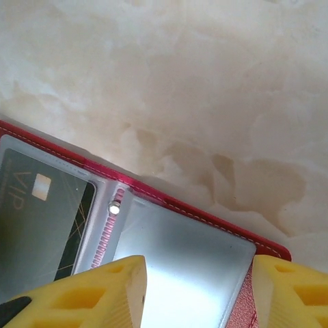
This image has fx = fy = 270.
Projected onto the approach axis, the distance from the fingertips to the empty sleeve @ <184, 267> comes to 1.9 cm.
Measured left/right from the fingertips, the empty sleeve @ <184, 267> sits 0.6 cm left.
